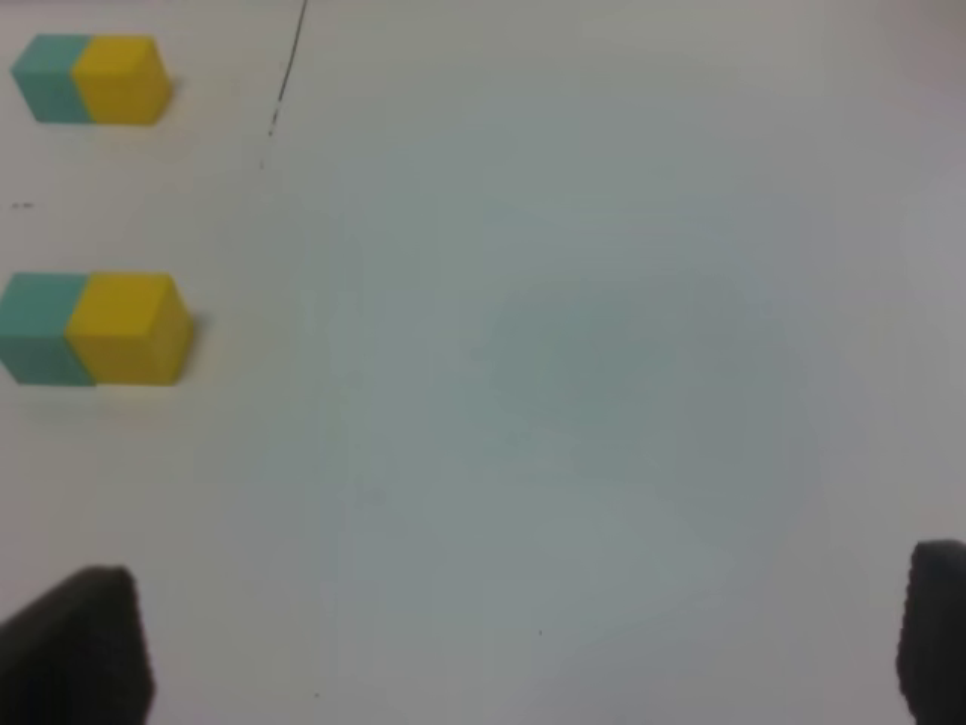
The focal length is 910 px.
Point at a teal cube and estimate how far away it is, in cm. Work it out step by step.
Pixel: (38, 302)
Edge pixels: (46, 274), (46, 384)
Size in pixels = 384 - 274 = 110 px
Real size ~ 5.4 cm
Distance = focal length * real size / size in pixels = 910 * 5.4 / 110 = 44.7 cm
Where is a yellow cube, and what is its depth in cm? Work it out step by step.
Pixel: (129, 328)
Edge pixels: (67, 327), (192, 330)
Size in pixels = sqrt((192 - 67)**2 + (330 - 327)**2) = 125 px
Real size ~ 6.0 cm
Distance = focal length * real size / size in pixels = 910 * 6.0 / 125 = 43.7 cm
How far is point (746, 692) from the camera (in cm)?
34.3
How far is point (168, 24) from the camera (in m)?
0.679
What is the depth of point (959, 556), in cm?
11.0
